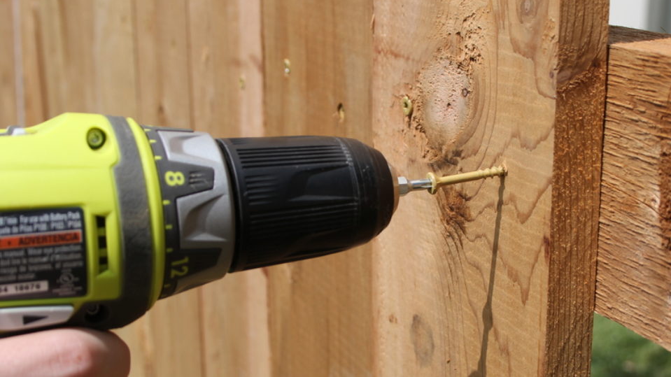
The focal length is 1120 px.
A gripper closing on the black rubber grip needs an opening of about 5 centimetres.
Judging by eye, the black rubber grip is 42 centimetres from the camera.
The gold screw at (463, 178) is at a depth of 42 centimetres.
